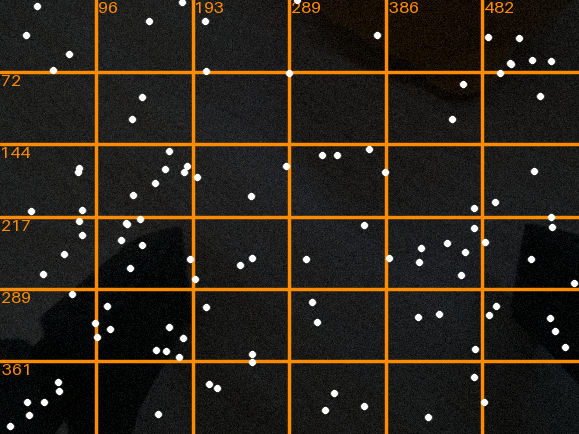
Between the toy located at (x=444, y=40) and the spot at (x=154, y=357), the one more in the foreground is the spot at (x=154, y=357).
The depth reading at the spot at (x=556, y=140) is 4.7 in.
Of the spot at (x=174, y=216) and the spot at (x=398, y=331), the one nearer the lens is the spot at (x=398, y=331).
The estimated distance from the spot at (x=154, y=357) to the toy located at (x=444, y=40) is 4.4 in.
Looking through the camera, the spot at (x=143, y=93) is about 5.6 in away.
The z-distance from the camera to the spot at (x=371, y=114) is 5.1 in.
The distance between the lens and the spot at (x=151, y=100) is 5.5 in.
